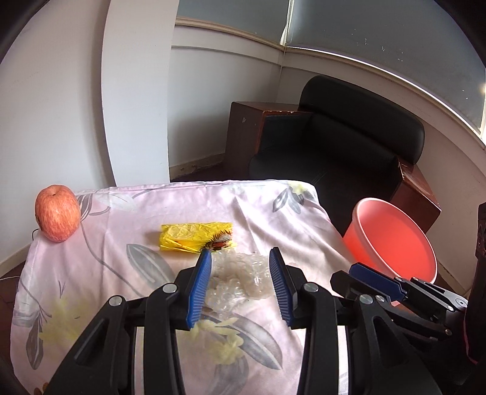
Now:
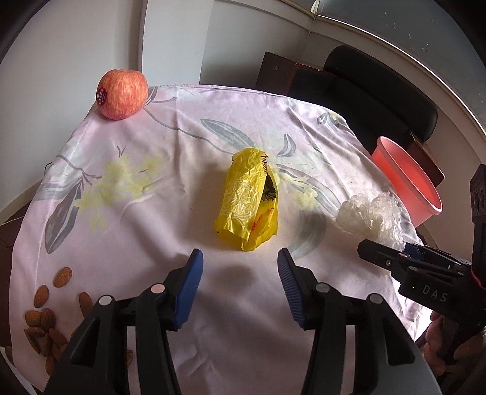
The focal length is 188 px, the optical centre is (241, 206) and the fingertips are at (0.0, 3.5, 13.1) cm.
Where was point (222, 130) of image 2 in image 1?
[145, 262]
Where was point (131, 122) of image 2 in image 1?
[68, 247]
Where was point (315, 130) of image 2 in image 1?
[265, 228]
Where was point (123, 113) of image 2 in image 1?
[60, 239]
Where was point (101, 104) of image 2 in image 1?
[41, 229]
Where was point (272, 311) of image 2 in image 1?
out of view
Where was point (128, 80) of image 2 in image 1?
[53, 207]
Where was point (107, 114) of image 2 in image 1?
[49, 238]
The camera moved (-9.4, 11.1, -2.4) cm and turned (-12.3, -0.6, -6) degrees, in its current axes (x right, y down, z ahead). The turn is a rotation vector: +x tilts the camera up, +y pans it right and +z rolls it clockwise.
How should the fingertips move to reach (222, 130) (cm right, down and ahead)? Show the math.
Match in image 1: (145, 262)
Lens distortion: too large to triangulate
Estimated depth ~ 23.2 cm
Right of the camera ~ -2.5 cm
Down from the camera ~ -9.9 cm
Offset = (right, down, depth) - fingertips = (-2.5, -9.9, 23.2) - (0.0, 3.5, 13.1) = (-2.5, -13.4, 10.1) cm
Would the fingertips close on that exact spot? no
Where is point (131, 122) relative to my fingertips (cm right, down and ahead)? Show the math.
Match in image 1: (68, 247)
Lens distortion: too large to triangulate
Estimated depth ~ 20.9 cm
Right of the camera ~ -15.4 cm
Down from the camera ~ -11.7 cm
Offset = (right, down, depth) - fingertips = (-15.4, -11.7, 20.9) - (0.0, 3.5, 13.1) = (-15.4, -15.2, 7.8) cm
Would the fingertips close on that exact spot? no
